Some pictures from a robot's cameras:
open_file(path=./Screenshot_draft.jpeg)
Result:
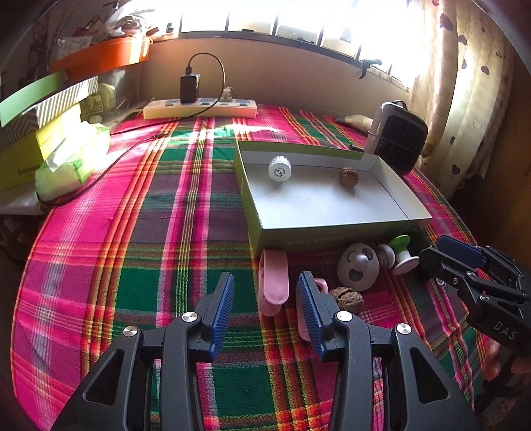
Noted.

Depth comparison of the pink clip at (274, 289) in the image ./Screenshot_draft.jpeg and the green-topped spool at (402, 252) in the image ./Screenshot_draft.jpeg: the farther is the green-topped spool.
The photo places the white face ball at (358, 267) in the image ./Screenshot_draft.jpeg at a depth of 6.2 in.
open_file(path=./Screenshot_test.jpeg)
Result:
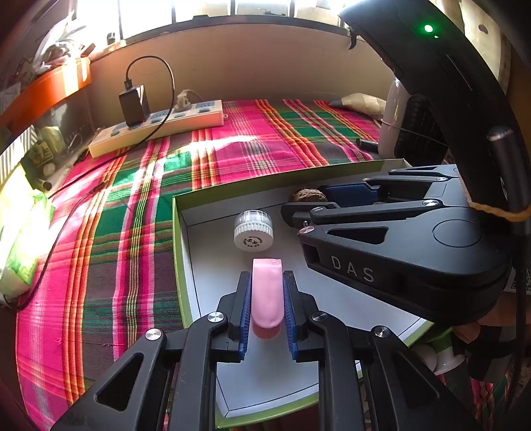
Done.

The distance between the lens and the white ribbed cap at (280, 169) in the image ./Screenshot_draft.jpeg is 9.1 in.
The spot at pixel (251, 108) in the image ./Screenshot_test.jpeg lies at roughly 13.9 in from the camera.
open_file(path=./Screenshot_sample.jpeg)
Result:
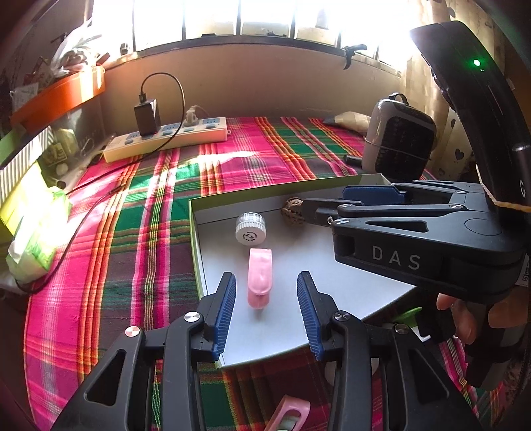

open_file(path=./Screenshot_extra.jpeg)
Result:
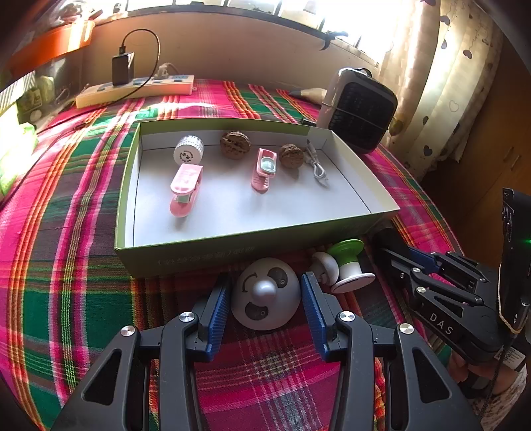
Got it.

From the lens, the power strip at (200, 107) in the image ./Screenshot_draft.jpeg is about 14.2 in away.
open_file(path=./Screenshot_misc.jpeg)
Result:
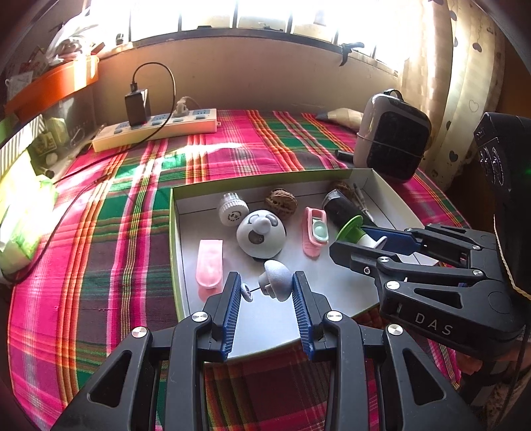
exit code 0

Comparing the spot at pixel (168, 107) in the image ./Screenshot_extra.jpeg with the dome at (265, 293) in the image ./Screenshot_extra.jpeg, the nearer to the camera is the dome at (265, 293) in the image ./Screenshot_extra.jpeg.
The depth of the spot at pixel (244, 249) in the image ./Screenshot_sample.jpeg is 7.4 in.
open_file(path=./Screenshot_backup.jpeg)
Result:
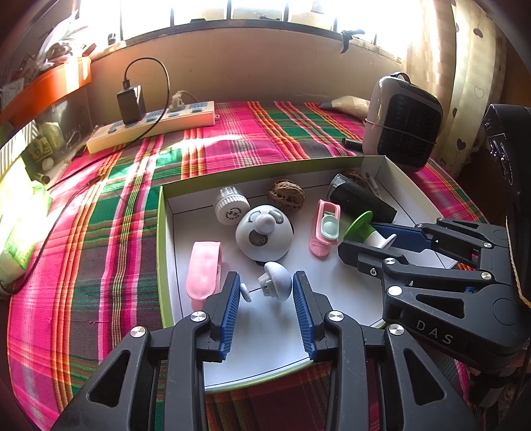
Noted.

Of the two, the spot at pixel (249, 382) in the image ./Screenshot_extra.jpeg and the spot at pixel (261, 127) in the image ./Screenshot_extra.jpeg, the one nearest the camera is the spot at pixel (249, 382) in the image ./Screenshot_extra.jpeg.
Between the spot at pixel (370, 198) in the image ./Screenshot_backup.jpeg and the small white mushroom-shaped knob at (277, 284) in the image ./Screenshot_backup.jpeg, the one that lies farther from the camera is the spot at pixel (370, 198) in the image ./Screenshot_backup.jpeg.
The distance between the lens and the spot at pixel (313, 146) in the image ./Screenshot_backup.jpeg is 10.5 in.
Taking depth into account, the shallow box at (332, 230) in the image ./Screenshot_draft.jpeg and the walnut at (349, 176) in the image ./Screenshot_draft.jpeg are 5.0 in apart.
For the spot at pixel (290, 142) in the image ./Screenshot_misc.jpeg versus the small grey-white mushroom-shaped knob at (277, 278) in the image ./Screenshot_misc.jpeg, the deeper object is the spot at pixel (290, 142) in the image ./Screenshot_misc.jpeg.
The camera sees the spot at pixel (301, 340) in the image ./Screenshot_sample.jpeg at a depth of 5.3 in.
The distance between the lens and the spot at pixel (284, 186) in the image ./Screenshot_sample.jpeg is 8.1 in.
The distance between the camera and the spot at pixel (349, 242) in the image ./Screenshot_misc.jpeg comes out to 5.4 in.
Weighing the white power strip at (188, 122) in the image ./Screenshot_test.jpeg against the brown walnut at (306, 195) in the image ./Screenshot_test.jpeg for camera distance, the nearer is the brown walnut.
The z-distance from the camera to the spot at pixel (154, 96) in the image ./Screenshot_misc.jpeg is 15.4 in.
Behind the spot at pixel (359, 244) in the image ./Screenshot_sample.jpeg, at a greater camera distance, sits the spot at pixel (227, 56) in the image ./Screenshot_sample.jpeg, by 11.7 in.
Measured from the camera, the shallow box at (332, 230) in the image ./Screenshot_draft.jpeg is 6.4 in away.
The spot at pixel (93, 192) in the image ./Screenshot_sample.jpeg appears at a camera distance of 9.4 in.
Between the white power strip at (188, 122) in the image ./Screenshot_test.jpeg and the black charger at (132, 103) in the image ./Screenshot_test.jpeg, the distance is 4.3 in.
